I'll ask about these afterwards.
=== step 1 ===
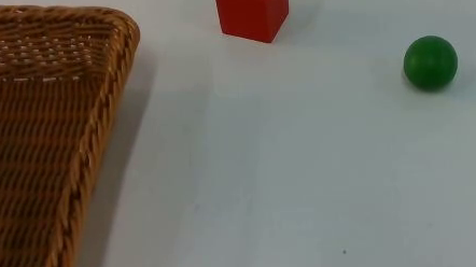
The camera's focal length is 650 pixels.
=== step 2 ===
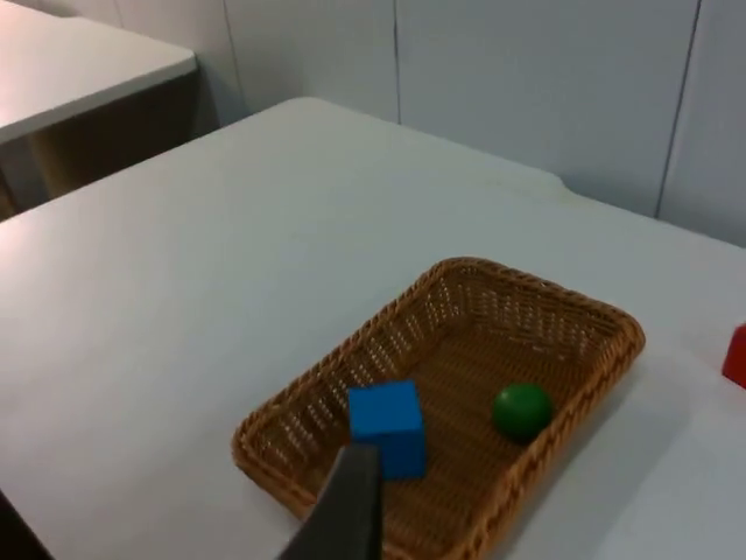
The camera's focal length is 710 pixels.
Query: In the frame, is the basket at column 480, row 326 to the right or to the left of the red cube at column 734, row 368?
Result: left
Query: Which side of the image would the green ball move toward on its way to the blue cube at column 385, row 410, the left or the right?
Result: left
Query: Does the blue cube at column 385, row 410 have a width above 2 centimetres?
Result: yep
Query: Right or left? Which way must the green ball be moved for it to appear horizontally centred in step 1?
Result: left
